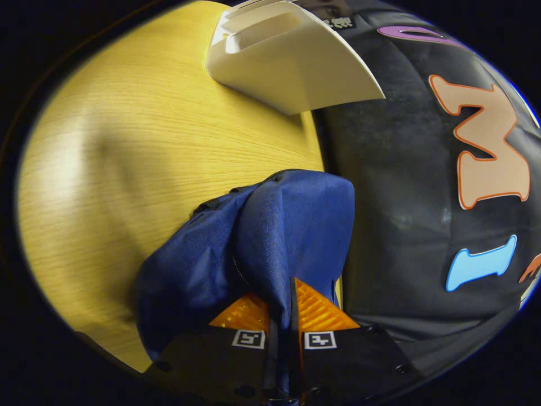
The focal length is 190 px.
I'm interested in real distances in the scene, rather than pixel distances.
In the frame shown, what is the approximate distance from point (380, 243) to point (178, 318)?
470 mm

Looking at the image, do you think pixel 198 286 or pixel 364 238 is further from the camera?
pixel 364 238

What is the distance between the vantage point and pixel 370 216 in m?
0.405

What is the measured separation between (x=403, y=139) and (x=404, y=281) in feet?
1.422

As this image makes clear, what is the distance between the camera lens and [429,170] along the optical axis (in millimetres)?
282

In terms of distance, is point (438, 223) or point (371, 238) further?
point (371, 238)

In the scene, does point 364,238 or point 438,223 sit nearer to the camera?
point 438,223

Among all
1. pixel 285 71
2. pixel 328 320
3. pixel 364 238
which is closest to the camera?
pixel 328 320

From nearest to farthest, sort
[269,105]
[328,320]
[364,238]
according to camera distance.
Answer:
[328,320]
[269,105]
[364,238]

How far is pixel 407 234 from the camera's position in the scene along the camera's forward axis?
34.6 cm

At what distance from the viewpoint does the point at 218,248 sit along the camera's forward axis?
0.107m

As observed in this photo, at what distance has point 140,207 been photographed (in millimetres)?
88

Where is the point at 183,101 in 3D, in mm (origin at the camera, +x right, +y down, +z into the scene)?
(-77, -99, 118)

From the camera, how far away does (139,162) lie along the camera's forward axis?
0.293 feet

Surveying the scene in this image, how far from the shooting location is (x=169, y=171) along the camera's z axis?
0.110 meters

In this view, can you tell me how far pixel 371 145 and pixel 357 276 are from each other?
425mm

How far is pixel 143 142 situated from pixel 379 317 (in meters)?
0.754

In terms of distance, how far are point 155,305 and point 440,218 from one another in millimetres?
511

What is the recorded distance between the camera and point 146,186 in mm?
93

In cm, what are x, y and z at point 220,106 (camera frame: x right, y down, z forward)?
(-5.4, -11.3, 15.9)

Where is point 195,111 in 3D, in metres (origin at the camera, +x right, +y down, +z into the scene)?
(-0.068, -0.091, 0.131)

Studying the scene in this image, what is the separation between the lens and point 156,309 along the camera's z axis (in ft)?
0.230
